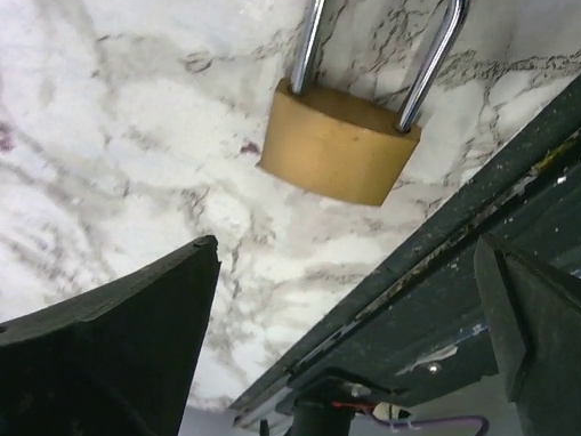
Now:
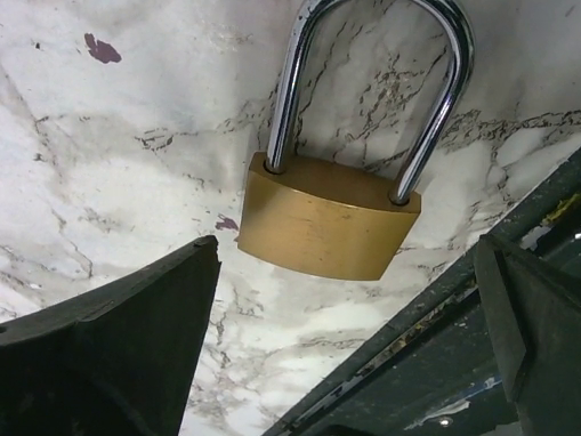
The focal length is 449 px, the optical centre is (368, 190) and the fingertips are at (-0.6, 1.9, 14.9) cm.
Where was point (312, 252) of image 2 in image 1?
[323, 173]
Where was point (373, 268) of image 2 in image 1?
[375, 192]
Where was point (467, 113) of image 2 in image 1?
[464, 53]
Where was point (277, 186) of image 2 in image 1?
[298, 106]
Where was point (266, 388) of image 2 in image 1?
[271, 322]
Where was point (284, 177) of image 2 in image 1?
[305, 99]
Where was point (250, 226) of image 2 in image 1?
[271, 146]
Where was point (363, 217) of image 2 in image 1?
[369, 140]
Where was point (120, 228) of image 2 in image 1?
[157, 147]
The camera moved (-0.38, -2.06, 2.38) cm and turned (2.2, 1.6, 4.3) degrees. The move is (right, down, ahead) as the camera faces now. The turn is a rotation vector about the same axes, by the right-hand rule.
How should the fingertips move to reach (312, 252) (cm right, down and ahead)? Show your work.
In image 1: (323, 173)
Lens distortion: small
Corrected for the turn = (323, 173) rotated by (-2.2, -1.6, -4.3) degrees = (310, 194)
Shift in y = 194 - 252 = -58 px
Pixels from centre = 194 - 190 = 4 px
Depth = (focal length · move down - pixels from centre · move ahead) / shift = (449 · (-2.06) - 4 · 2.38) / (-58) = (-924.94 - 9.52) / (-58) = -934.46 / (-58) = 16.1 cm
Right of the camera = (x - centre x) · depth / focal length = (312 - 368) · 16.1 / 449 = -2.0 cm
Down from the camera = (y - centre y) · depth / focal length = (252 - 190) · 16.1 / 449 = 2.2 cm
From the fingertips = (right, down, depth) - fingertips = (-2.0, 2.2, 16.1) - (-0.6, 1.9, 14.9) = (-1.4, 0.3, 1.2) cm
Would closing now pinch that exact spot? maybe
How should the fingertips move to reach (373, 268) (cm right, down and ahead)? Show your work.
In image 1: (375, 192)
Lens distortion: small
Corrected for the turn = (375, 192) rotated by (-2.2, -1.6, -4.3) degrees = (363, 209)
Shift in y = 209 - 268 = -59 px
Pixels from centre = 209 - 190 = 19 px
Depth = (focal length · move down - pixels from centre · move ahead) / shift = (449 · (-2.06) - 19 · 2.38) / (-59) = (-924.94 - 45.22) / (-59) = -970.16 / (-59) = 16.4 cm
Right of the camera = (x - centre x) · depth / focal length = (373 - 368) · 16.4 / 449 = 0.2 cm
Down from the camera = (y - centre y) · depth / focal length = (268 - 190) · 16.4 / 449 = 2.8 cm
From the fingertips = (right, down, depth) - fingertips = (0.2, 2.8, 16.4) - (-0.6, 1.9, 14.9) = (0.8, 0.9, 1.5) cm
Would closing now pinch that exact spot? maybe
